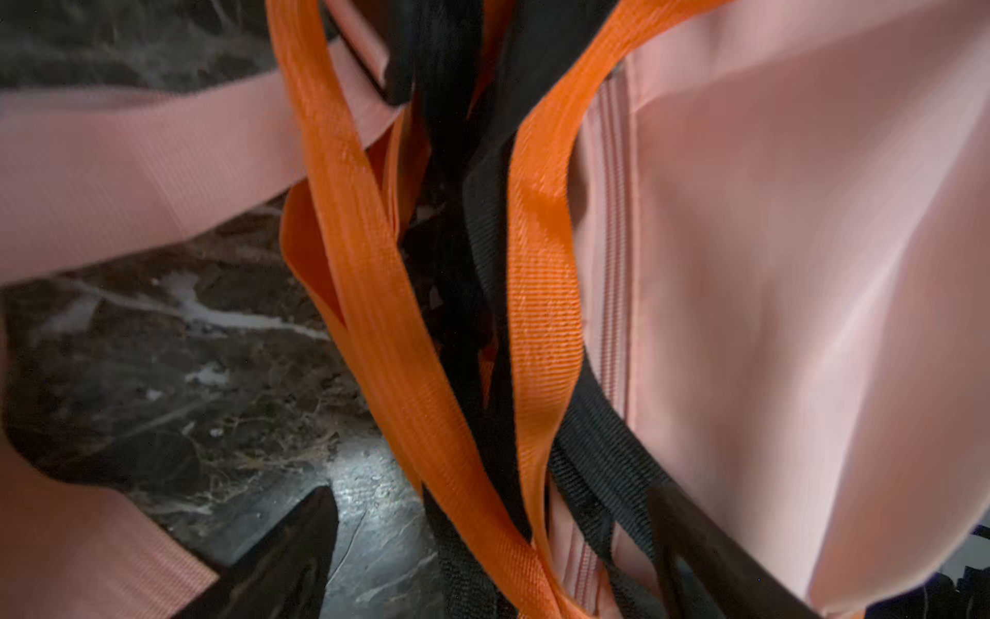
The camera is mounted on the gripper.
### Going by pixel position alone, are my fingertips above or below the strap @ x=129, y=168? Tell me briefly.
In the image, the fingertips are below the strap @ x=129, y=168.

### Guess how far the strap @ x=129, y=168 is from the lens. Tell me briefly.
The depth of the strap @ x=129, y=168 is 0.10m.

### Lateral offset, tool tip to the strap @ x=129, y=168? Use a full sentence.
The horizontal offset in the image from the tool tip to the strap @ x=129, y=168 is 0.11m to the left.

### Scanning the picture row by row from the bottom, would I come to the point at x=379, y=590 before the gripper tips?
Yes.

